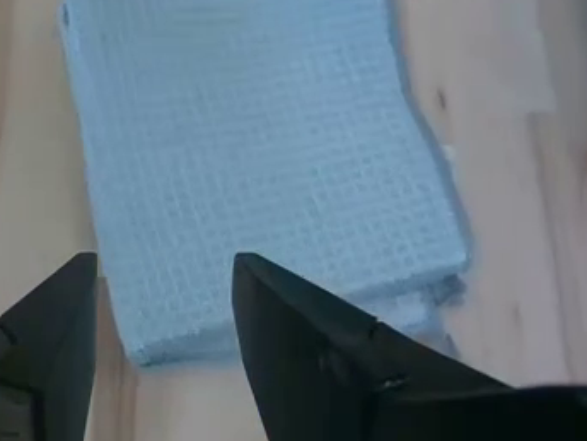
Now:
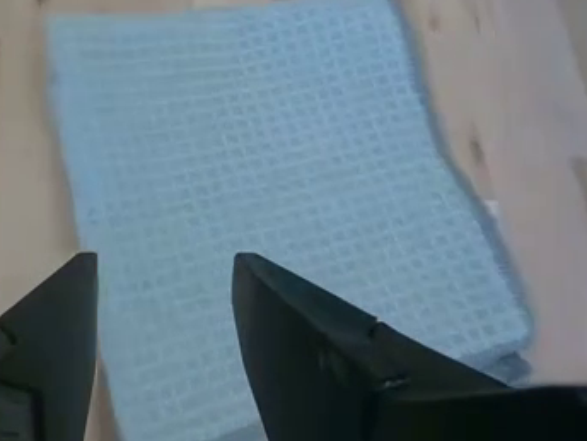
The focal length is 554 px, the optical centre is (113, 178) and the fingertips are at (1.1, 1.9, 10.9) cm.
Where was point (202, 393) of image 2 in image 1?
[187, 297]
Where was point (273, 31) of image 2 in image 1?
out of view
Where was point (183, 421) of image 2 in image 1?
[170, 318]
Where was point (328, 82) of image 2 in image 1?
[314, 36]
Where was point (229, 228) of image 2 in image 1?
[217, 159]
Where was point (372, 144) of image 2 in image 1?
[350, 91]
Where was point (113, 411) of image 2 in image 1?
[112, 310]
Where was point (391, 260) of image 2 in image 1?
[358, 194]
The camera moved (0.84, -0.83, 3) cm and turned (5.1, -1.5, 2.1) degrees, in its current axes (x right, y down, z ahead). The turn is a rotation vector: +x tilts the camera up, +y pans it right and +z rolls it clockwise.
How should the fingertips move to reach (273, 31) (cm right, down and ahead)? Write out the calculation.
Match in image 1: out of view, so can't triangulate
Depth by eye ≈ 28.7 cm
Right of the camera = (x - centre x) × depth / focal length = (273 - 113) × 28.7 / 554 = 8.3 cm
Down from the camera = (y - centre y) × depth / focal length = (31 - 178) × 28.7 / 554 = -7.6 cm
From the fingertips = (right, down, depth) - fingertips = (8.3, -7.6, 28.7) - (1.1, 1.9, 10.9) = (7.2, -9.5, 17.8) cm
Between the fingers? no
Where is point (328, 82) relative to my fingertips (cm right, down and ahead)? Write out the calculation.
Match in image 1: (314, 36)
Lens distortion: small
With the camera's turn undone = (314, 36) rotated by (-5.1, 1.5, -2.1) degrees = (322, 79)
Shift in x = 322 - 328 = -6 px, too small to triangulate
Depth by eye ≈ 28.0 cm
Right of the camera = (x - centre x) × depth / focal length = (328 - 113) × 28.0 / 554 = 10.9 cm
Down from the camera = (y - centre y) × depth / focal length = (82 - 178) × 28.0 / 554 = -4.9 cm
From the fingertips = (right, down, depth) - fingertips = (10.9, -4.9, 28.0) - (1.1, 1.9, 10.9) = (9.8, -6.8, 17.1) cm
Between the fingers? no
